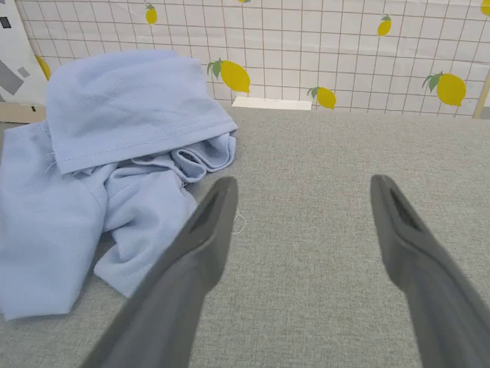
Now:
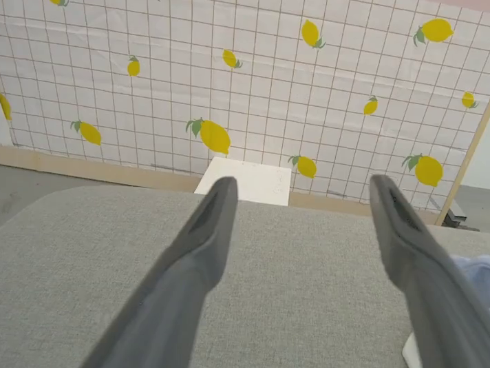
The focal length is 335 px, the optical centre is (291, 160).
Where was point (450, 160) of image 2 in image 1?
[473, 76]
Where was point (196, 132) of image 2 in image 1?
[217, 74]
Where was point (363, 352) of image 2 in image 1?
[348, 195]
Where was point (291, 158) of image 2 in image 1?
[310, 91]
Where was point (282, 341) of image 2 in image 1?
[277, 189]
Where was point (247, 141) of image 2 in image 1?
[266, 78]
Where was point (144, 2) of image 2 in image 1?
out of view
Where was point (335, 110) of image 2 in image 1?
[348, 35]
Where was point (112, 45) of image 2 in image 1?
out of view
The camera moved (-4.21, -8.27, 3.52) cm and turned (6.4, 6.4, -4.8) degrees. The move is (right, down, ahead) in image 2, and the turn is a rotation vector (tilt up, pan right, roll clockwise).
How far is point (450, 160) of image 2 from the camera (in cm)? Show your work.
Match in image 1: (473, 76)
Lens distortion: small
Corrected for the turn = (473, 76) rotated by (-6.4, -6.4, 4.8) degrees = (429, 131)
Disparity in y = 131 - 160 = -29 px
Pixels from centre = 131 - 160 = -29 px
Depth = (focal length × move down - pixels from centre × move ahead) / disparity = (335 × (-8.27) - (-29) × 3.52) / (-29) = (-2770.45 - (-102.08)) / (-29) = -2668.37 / (-29) = 92.0 cm
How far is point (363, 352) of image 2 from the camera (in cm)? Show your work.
Match in image 1: (348, 195)
Lens distortion: small
Corrected for the turn = (348, 195) rotated by (-6.4, -6.4, 4.8) degrees = (306, 236)
Disparity in y = 236 - 352 = -116 px
Pixels from centre = 236 - 160 = 76 px
Depth = (focal length × move down - pixels from centre × move ahead) / disparity = (335 × (-8.27) - 76 × 3.52) / (-116) = (-2770.45 - 267.52) / (-116) = -3037.97 / (-116) = 26.2 cm
